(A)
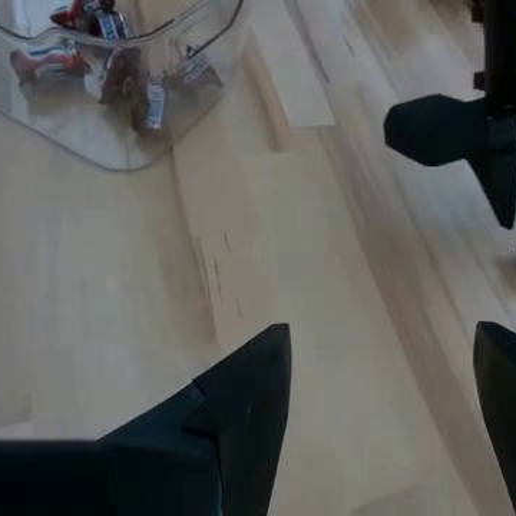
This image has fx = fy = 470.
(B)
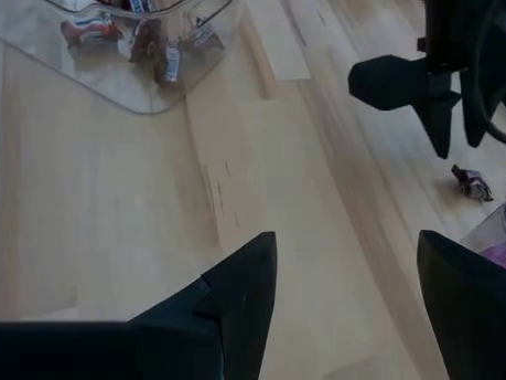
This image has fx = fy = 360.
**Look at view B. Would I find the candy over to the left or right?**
left

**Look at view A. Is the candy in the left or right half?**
left

